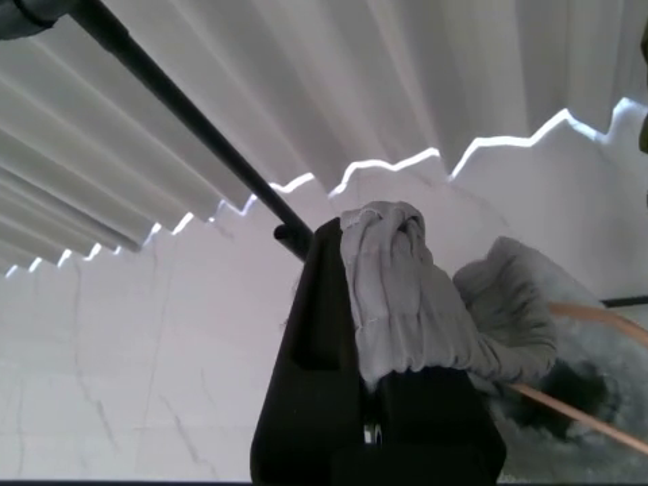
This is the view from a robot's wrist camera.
Camera distance of the point at (531, 111), in feet? Answer in a sentence. Relative to the camera, the point at (531, 111) sits at a depth of 4.2 feet.
From the point at (181, 209), how far is the point at (204, 77), in feet? Answer in a sentence. Measured point to point, the point at (181, 209) and the point at (204, 77) are 2.3 feet apart.
Distance from camera: which is greater, the point at (203, 375) or the point at (204, 77)? Answer in a sentence. Of the point at (203, 375) and the point at (204, 77), the one with the larger depth is the point at (203, 375).
Could you estimate how far the point at (83, 380) is from the camera, in feet? Answer in a sentence. Seen from the camera, the point at (83, 380) lies at a depth of 5.5 feet.
What's the z-distance of the point at (60, 155) from the camera, in feet? Answer in a sentence. Measured from the camera, the point at (60, 155) is 4.6 feet away.
What's the camera depth reading for the point at (99, 247), in feet? Answer in a sentence. The point at (99, 247) sits 6.4 feet from the camera.
what is distance of the point at (181, 209) to the camera
Give it in feet. Answer in a sentence. From the viewpoint of this photo, the point at (181, 209) is 5.8 feet away.
